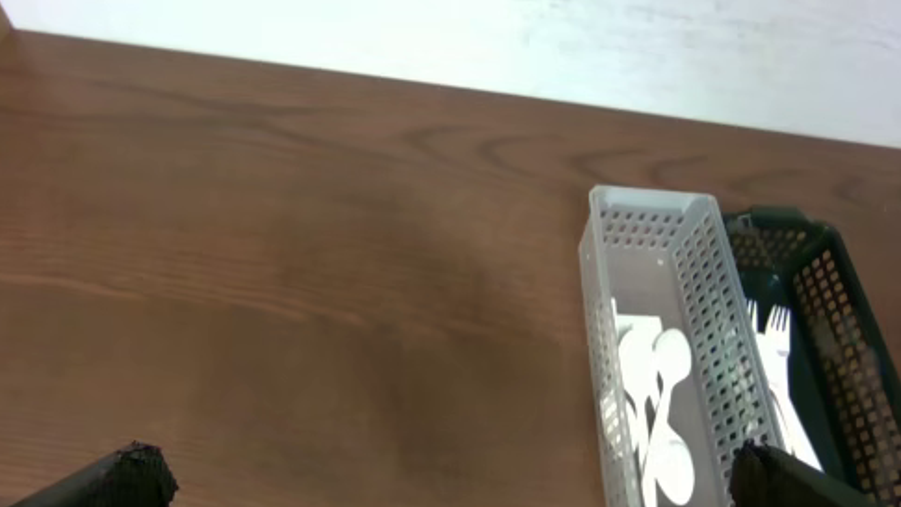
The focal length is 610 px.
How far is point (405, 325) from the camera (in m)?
0.585
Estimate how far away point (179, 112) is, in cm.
70.7
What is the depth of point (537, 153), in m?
0.722
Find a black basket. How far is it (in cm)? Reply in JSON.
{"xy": [797, 272], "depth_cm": 62.0}
